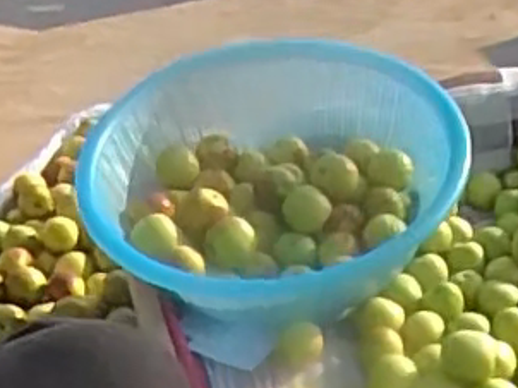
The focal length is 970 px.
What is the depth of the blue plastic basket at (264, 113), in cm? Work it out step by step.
Edge pixels: (189, 340), (448, 93)
True span: about 27.0 cm
Span in pixels = sqrt((448 - 189)^2 + (340 - 93)^2) = 358 px
Distance = focal length * true span / span in pixels = 970 * 27.0 / 358 = 73.2 cm
